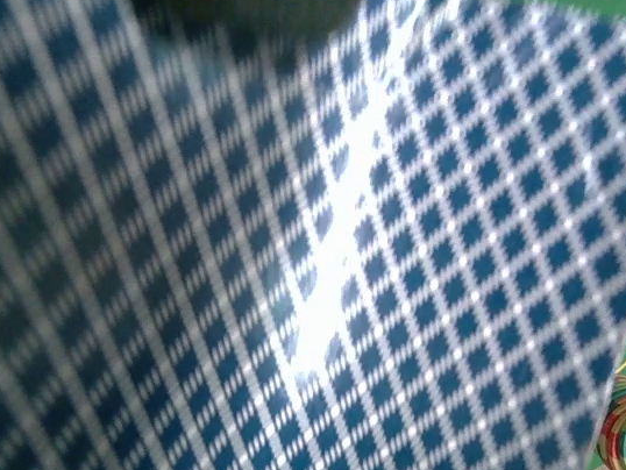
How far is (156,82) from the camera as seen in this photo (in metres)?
0.04

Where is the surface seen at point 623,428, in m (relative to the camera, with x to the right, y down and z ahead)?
(0.132, 0.083, 0.188)

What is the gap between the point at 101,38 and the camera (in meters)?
0.04

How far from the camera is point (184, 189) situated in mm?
37

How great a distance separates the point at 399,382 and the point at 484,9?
1.32 inches

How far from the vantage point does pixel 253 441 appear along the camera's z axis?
40mm

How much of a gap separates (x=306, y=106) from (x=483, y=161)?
1.6cm

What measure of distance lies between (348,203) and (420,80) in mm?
12

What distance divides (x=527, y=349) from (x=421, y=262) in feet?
0.04

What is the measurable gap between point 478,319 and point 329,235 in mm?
15

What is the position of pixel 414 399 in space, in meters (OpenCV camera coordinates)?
(0.009, 0.015, 0.041)

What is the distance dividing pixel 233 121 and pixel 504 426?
0.04m

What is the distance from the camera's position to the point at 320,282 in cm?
3.9

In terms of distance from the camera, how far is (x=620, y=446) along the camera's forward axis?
0.19 metres

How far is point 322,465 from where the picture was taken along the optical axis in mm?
40

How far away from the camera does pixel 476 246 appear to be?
0.131ft

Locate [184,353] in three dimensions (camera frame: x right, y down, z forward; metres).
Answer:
(-0.011, 0.010, 0.039)

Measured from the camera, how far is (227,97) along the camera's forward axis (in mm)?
37
